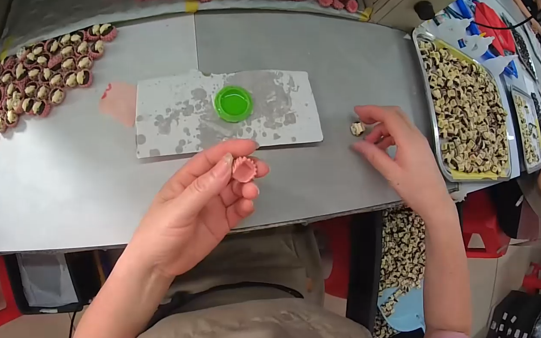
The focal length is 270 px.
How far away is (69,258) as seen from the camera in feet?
1.713

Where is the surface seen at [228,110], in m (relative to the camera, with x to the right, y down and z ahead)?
(-0.041, -0.059, 0.258)

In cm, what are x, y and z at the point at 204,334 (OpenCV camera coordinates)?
(-5.2, 14.0, 18.7)

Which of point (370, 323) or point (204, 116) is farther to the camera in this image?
point (370, 323)

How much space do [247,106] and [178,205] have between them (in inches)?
4.92

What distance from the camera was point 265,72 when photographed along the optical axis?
28.0 cm

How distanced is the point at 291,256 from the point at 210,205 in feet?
0.743

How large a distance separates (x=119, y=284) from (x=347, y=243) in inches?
23.35

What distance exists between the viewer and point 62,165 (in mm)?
218

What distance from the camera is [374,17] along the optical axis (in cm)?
34.4

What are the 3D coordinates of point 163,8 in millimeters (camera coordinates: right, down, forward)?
(-119, -197, 255)

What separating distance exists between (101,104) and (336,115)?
0.272 m

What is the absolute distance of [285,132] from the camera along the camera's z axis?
0.904ft

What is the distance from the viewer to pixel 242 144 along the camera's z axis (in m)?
0.200

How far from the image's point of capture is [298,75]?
0.949 ft

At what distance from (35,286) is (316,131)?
0.911 m

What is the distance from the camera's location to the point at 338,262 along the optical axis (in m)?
0.712

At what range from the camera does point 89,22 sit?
0.740ft

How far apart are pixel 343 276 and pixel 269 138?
22.39 inches
